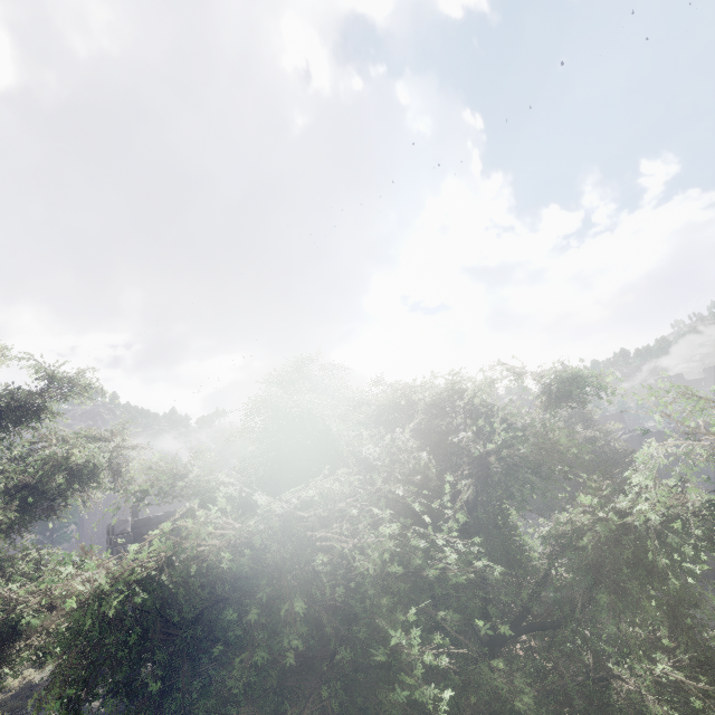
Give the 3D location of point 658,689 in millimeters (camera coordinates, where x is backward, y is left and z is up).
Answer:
(-3654, -3078, -3397)

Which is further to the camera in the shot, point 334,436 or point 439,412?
point 439,412

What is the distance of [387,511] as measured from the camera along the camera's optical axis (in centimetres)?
268

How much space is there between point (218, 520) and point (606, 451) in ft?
54.6

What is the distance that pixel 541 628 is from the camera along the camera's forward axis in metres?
3.25

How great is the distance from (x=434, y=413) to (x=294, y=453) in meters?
2.38

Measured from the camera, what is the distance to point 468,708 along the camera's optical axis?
2186 millimetres

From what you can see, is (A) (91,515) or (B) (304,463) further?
(A) (91,515)

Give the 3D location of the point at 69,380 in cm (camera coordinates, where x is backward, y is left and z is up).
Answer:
(-771, 621, -49)

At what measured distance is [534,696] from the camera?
214 cm

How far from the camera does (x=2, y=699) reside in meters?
10.4

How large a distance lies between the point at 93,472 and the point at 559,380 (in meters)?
8.92

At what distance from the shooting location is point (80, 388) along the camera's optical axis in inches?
307

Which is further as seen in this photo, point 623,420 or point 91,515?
point 623,420

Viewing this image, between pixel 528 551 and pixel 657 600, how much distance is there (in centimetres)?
206

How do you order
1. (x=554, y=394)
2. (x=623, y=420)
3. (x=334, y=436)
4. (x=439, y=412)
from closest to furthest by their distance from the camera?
(x=554, y=394) < (x=334, y=436) < (x=439, y=412) < (x=623, y=420)

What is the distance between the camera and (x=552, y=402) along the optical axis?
12.4 ft

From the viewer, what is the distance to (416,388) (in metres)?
7.44

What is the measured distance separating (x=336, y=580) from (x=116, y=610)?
4.22 feet

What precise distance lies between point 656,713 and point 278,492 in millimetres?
4218

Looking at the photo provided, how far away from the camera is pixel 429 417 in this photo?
587 cm

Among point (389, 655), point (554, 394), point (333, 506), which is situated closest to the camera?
point (389, 655)

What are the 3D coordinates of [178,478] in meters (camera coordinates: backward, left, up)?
(-4.63, 2.32, -1.57)
